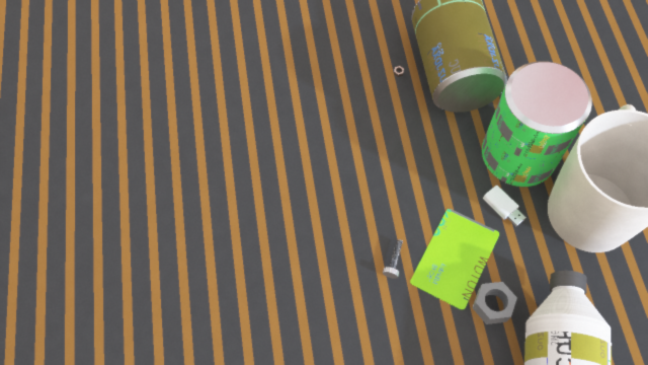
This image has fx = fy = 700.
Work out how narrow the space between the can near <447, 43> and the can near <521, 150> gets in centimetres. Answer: 1.9 centimeters
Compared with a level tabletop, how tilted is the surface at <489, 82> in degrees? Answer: 90 deg
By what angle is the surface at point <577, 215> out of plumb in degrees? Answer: 3 deg
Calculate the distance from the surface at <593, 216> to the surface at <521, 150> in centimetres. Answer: 8.4 centimeters
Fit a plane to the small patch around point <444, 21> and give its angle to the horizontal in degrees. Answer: 26 deg
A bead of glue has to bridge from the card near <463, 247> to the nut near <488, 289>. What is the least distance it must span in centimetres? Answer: 0.4 centimeters
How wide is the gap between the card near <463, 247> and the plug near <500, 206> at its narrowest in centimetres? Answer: 1.4 centimeters
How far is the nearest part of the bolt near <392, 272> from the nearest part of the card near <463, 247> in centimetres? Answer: 1.3 centimeters
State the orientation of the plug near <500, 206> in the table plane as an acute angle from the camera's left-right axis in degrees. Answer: 51 deg
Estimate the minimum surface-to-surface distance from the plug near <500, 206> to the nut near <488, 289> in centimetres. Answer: 6.3 centimeters
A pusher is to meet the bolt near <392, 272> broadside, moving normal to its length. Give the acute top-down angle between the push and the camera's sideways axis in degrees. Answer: 17 deg
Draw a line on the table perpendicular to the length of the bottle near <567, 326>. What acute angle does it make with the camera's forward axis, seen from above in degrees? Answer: 80 deg
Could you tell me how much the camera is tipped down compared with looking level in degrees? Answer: 63 deg
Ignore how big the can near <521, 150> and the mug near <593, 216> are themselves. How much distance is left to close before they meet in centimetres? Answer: 0.4 centimeters
